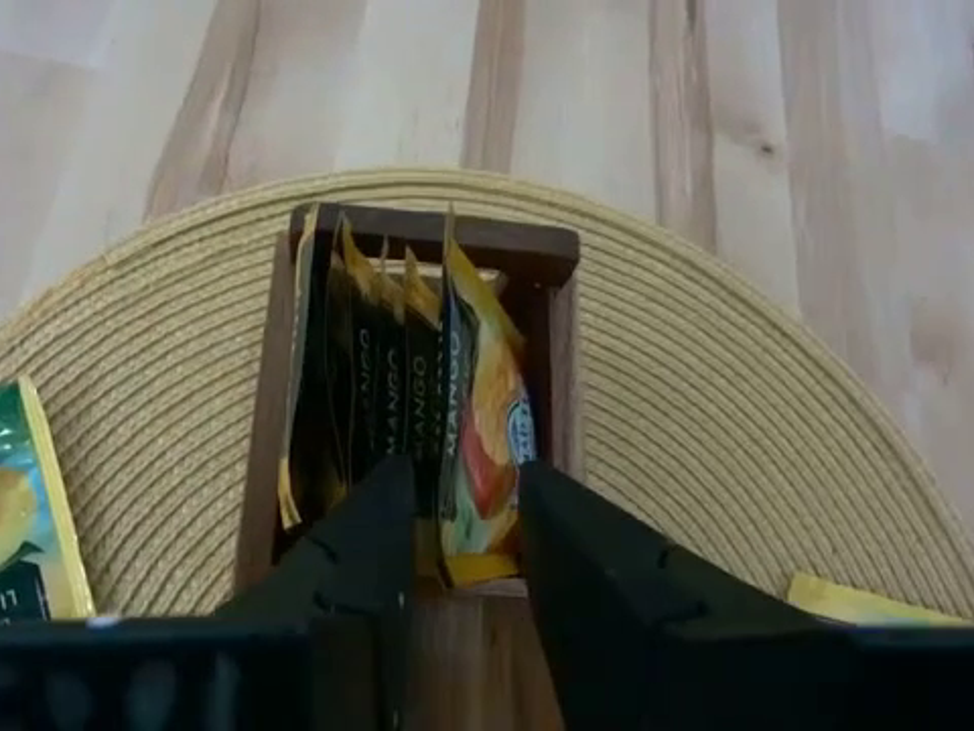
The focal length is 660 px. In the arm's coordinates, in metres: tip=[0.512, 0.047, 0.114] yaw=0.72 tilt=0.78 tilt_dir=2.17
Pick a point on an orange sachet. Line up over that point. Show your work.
Orange sachet: pixel (485, 431)
Spot straight below the gripper: (455, 513)
Offset right in the image ~ 0.006 m
Offset up in the image ~ 0.017 m
Image right, in the arm's axes = (cos(yaw), sin(yaw)) = (cos(0.72), sin(0.72)) = (0.752, 0.659)
Image up, in the arm's axes = (-sin(yaw), cos(yaw)) = (-0.659, 0.752)
Move = offset right * image right + offset up * image up = 0.006 * (0.752, 0.659) + 0.017 * (-0.659, 0.752) = (-0.007, 0.017) m
Goal = tip + move = (0.512, 0.047) + (-0.007, 0.017) = (0.505, 0.064) m
Distance to move = sqrt((-0.007)**2 + 0.017**2) = 0.018 m
Lined up already (within 0.02 m)? 0.018 < 0.02, so yes
